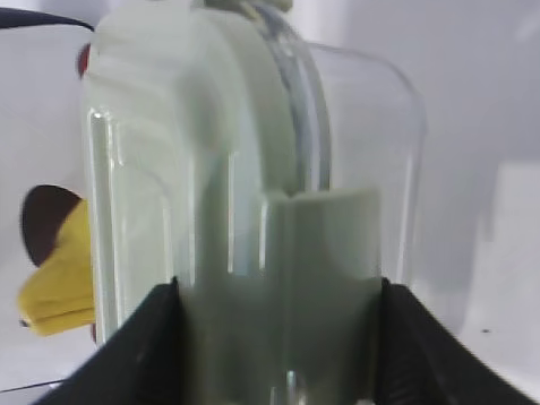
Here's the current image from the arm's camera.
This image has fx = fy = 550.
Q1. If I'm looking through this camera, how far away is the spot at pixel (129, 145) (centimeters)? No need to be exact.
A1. 13 cm.

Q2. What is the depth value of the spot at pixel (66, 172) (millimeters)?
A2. 346 mm.

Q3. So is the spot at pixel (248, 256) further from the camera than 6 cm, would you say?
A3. Yes.

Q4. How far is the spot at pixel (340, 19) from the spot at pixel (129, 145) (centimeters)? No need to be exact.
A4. 10 cm.

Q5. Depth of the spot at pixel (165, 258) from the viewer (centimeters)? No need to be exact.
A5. 13 cm.

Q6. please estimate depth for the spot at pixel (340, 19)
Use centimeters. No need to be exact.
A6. 19 cm.

